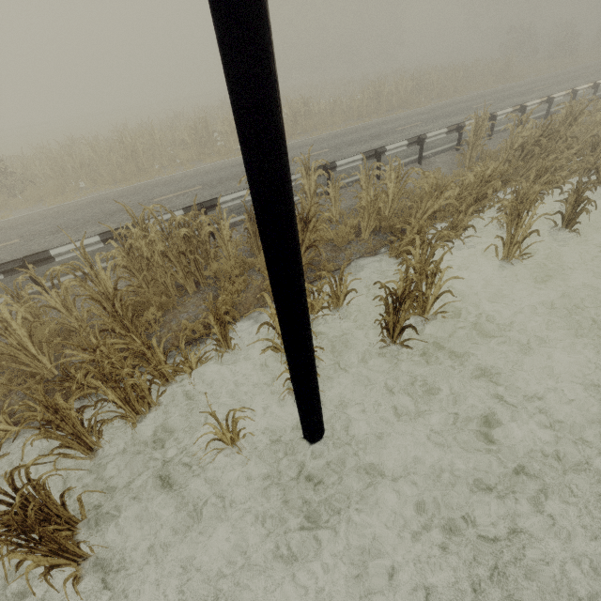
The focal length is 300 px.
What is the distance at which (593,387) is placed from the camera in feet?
14.6

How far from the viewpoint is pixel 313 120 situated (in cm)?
2000

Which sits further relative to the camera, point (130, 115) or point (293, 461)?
point (130, 115)

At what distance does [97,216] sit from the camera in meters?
10.0

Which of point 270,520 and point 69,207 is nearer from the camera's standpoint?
point 270,520

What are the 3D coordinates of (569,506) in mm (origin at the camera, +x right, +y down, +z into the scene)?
(3013, 2308, 3365)

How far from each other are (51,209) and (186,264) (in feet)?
31.8

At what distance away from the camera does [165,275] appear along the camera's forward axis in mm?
5832

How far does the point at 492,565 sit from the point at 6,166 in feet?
68.7

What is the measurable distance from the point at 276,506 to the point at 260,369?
2137mm

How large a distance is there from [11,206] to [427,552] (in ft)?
62.5

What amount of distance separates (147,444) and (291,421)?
7.00ft

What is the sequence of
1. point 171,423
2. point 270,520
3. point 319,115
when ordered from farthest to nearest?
point 319,115 → point 171,423 → point 270,520

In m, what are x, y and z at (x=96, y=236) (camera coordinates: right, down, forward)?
(-4.78, -1.50, 7.03)

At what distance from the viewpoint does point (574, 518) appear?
3277 mm

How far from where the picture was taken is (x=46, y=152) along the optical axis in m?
16.2

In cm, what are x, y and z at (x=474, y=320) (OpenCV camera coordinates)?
(334, 39, 577)

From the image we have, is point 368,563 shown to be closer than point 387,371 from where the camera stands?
Yes

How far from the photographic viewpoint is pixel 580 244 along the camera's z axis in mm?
7328

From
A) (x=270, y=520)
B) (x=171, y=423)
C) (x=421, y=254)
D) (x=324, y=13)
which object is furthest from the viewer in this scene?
(x=324, y=13)

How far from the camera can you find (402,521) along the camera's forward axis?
3.41 meters

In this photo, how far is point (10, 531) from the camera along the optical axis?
2613mm

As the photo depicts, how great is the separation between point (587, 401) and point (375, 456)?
319cm
